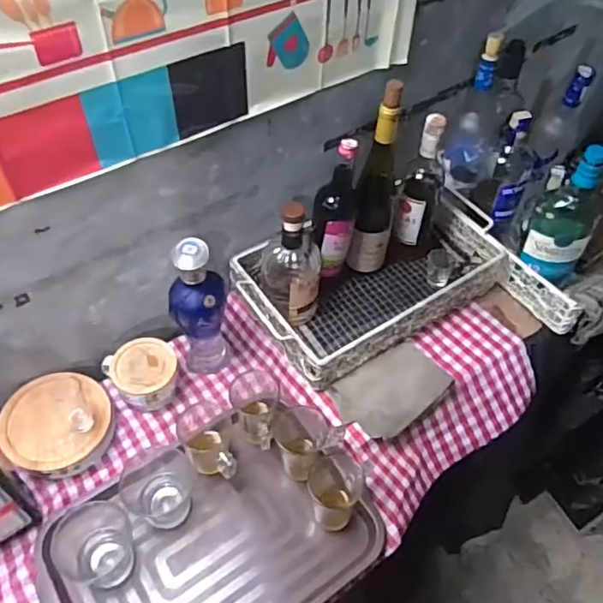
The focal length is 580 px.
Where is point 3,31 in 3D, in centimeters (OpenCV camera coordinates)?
(-28.0, -25.5, 54.5)

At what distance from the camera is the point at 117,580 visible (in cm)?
76.0

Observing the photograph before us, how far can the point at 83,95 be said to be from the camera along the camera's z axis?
0.633 meters

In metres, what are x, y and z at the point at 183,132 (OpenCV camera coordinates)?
(-0.152, -0.219, 0.748)

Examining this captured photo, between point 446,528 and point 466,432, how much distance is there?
0.653m

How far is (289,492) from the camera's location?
33.46 inches

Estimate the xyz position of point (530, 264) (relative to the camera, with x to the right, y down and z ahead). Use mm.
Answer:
(382, -62, 964)

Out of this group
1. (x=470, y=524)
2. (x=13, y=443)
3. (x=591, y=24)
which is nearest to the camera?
(x=13, y=443)

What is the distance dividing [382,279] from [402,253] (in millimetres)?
59

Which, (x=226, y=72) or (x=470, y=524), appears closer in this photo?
(x=226, y=72)

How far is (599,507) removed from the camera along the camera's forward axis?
135.0 centimetres

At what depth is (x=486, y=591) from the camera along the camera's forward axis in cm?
136.3

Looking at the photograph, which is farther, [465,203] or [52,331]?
[465,203]

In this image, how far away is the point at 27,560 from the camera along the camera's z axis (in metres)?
0.765

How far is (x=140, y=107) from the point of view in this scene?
686mm

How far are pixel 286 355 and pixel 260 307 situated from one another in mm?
88

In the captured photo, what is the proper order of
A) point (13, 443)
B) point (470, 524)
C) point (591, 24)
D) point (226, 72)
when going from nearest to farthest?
point (226, 72), point (13, 443), point (591, 24), point (470, 524)

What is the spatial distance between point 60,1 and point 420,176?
1.918ft

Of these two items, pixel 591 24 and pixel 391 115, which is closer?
pixel 391 115

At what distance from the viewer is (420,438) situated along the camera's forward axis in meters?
0.892

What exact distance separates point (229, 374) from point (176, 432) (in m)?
0.124

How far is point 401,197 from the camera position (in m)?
0.967

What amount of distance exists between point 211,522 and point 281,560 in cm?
11.6
